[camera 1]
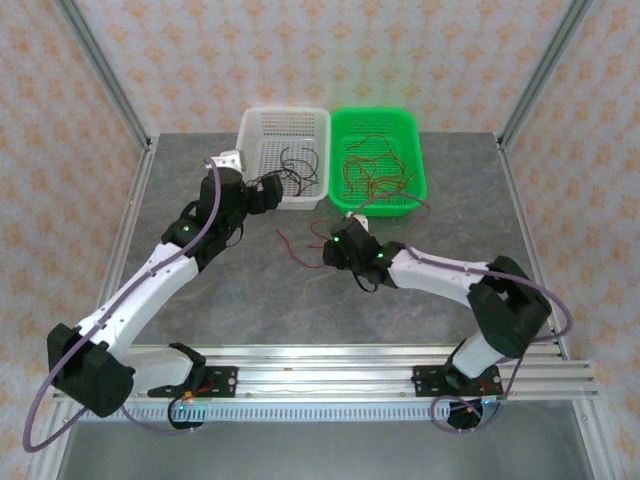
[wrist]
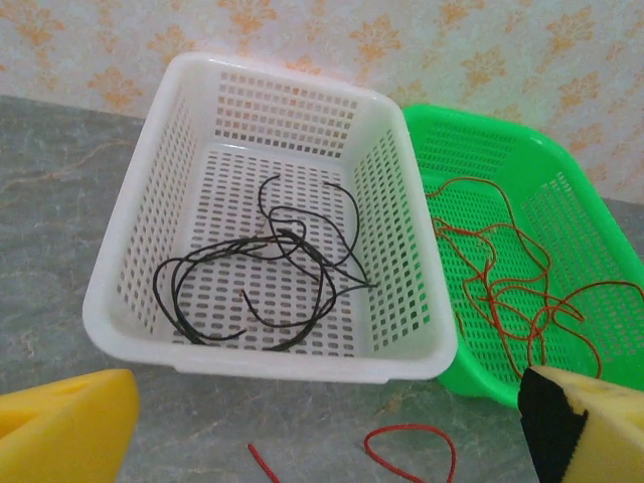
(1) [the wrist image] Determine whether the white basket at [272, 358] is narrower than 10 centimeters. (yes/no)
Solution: No.
